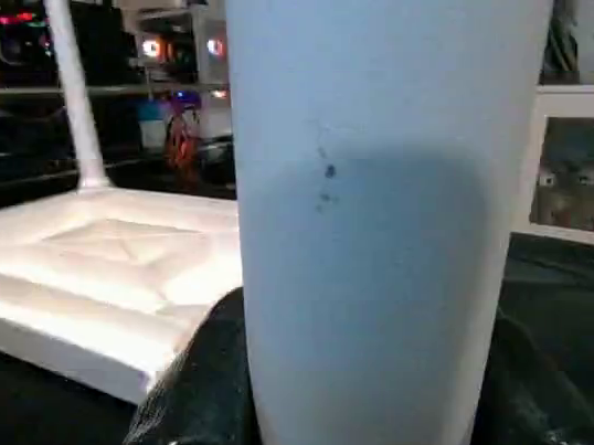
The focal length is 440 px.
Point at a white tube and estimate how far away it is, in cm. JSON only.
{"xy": [382, 110], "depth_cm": 4.7}
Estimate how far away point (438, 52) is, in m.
0.045
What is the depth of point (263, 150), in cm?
5.4
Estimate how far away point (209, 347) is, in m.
0.072
